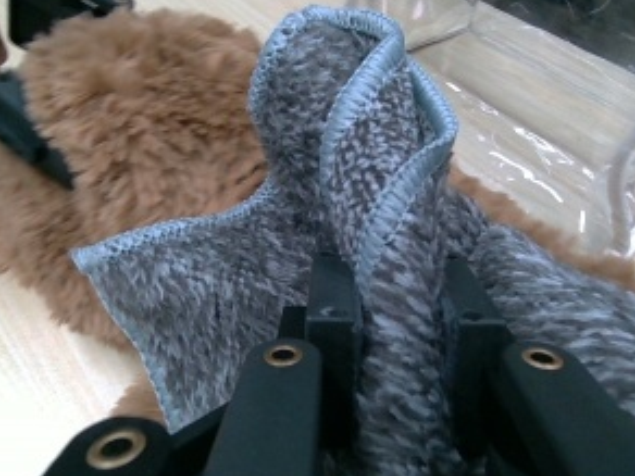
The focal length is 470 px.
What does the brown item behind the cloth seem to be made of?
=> It seems to be made of soft, fluffy plush fabric.
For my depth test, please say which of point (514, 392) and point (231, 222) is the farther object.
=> point (231, 222)
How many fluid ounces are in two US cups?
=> 16 fluid ounces
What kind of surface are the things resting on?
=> A pale, wood-look surface
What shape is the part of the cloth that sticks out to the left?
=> It is a flat flap that comes to a pointed corner.
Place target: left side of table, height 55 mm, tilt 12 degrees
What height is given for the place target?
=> 55 mm
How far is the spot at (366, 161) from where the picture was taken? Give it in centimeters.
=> 9.2
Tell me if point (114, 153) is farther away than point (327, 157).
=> Yes.
